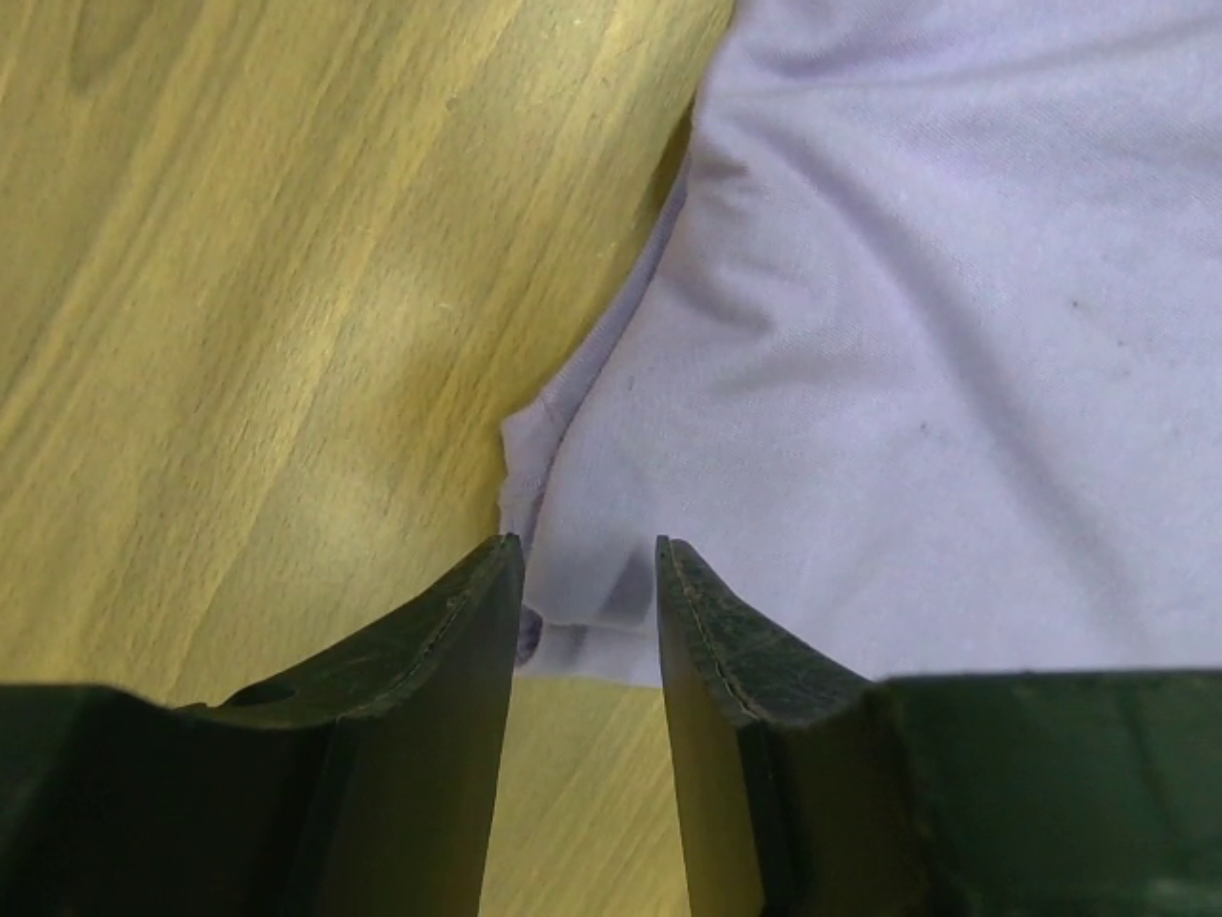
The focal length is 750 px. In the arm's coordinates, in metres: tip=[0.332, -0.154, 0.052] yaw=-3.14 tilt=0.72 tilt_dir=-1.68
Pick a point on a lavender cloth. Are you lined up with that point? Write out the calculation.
Lavender cloth: at (902, 367)
Spot straight below the gripper: (584, 534)
Error right in the picture ≈ 0.071 m
Error up in the picture ≈ 0.035 m
Picture right, in the arm's axes = (cos(yaw), sin(yaw)) = (cos(-3.14), sin(-3.14)) = (-1.000, -0.002)
Picture up, in the arm's axes = (-sin(yaw), cos(yaw)) = (0.002, -1.000)
Move = error right × picture right + error up × picture up = 0.071 × (-1.000, -0.002) + 0.035 × (0.002, -1.000) = (-0.071, -0.035) m
New position = tip + move = (0.332, -0.154) + (-0.071, -0.035) = (0.261, -0.189) m
Distance to move = √((-0.071)² + (-0.035)²) = 0.079 m
Lined up (within 0.02 m)? 0.079 ≥ 0.02, so no
